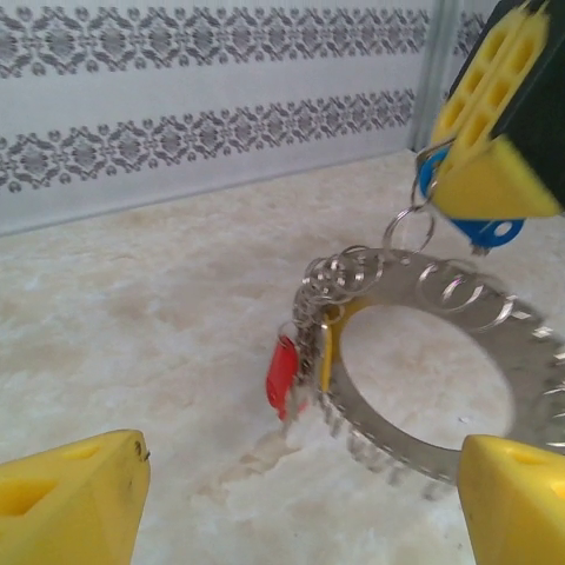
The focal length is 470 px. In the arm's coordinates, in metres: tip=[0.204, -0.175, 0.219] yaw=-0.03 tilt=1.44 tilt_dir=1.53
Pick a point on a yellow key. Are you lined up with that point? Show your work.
Yellow key: at (328, 341)
Spot straight below the gripper: below the picture
Offset right in the picture ≈ 0.016 m
Offset up in the picture ≈ 0.104 m
Picture right, in the arm's axes = (cos(yaw), sin(yaw)) = (cos(-0.03), sin(-0.03)) = (1.000, -0.030)
Picture up, in the arm's axes = (-sin(yaw), cos(yaw)) = (0.030, 1.000)
Move = offset right · picture right + offset up · picture up = 0.016 · (1.000, -0.030) + 0.104 · (0.030, 1.000) = (0.019, 0.104) m
Target = tip + move = (0.204, -0.175) + (0.019, 0.104) = (0.223, -0.071) m
Length of the move = √(0.019² + 0.104²) = 0.106 m
Lined up (within 0.02 m)? 0.106 ≥ 0.02, so no
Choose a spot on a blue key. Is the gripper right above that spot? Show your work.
Blue key: at (485, 230)
Spot straight below the gripper: below the picture
Offset right in the picture ≈ 0.068 m
Offset up in the picture ≈ 0.098 m
Picture right, in the arm's axes = (cos(yaw), sin(yaw)) = (cos(-0.03), sin(-0.03)) = (1.000, -0.030)
Picture up, in the arm's axes = (-sin(yaw), cos(yaw)) = (0.030, 1.000)
Move = offset right · picture right + offset up · picture up = 0.068 · (1.000, -0.030) + 0.098 · (0.030, 1.000) = (0.071, 0.096) m
Target = tip + move = (0.204, -0.175) + (0.071, 0.096) = (0.275, -0.079) m
Length of the move = √(0.071² + 0.096²) = 0.119 m
Lined up (within 0.02 m)? 0.119 ≥ 0.02, so no
